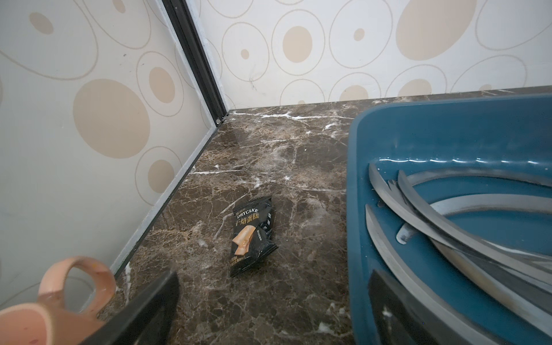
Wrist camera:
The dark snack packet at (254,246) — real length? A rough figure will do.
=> 7 centimetres
